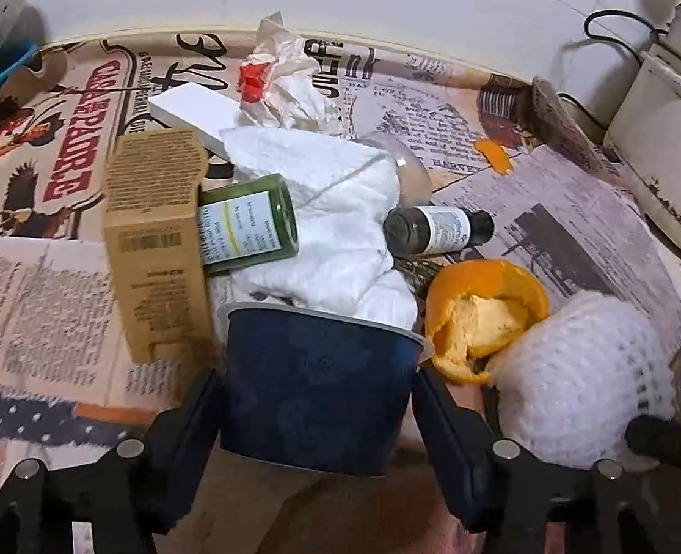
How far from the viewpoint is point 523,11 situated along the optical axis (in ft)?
1.06

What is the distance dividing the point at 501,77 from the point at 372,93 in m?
0.17

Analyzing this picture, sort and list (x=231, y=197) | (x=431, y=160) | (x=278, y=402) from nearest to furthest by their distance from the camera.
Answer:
(x=278, y=402)
(x=231, y=197)
(x=431, y=160)

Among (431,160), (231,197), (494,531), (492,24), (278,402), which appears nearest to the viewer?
(494,531)

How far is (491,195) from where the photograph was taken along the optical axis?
0.927 feet

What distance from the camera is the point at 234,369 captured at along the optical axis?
4.06 inches

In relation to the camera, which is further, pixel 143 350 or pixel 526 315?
pixel 526 315

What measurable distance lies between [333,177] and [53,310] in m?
0.16

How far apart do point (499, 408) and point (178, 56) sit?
0.43 metres

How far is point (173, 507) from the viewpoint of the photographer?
6.3cm

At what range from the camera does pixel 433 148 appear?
0.31 meters

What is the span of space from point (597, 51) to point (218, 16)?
0.48 m

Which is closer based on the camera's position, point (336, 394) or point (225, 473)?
point (336, 394)

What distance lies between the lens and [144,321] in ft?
0.47

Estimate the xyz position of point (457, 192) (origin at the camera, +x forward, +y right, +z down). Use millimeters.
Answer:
(273, 89, -64)

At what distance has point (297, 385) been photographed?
0.10m

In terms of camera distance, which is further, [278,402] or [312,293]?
[312,293]

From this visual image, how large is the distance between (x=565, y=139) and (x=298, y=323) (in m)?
0.43

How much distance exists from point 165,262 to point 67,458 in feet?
0.33

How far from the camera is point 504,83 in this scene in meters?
0.38

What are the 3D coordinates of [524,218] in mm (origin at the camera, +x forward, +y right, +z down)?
(273, 147, -46)

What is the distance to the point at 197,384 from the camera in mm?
99

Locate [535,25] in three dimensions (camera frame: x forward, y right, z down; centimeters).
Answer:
(33.4, 24.1, -30.2)
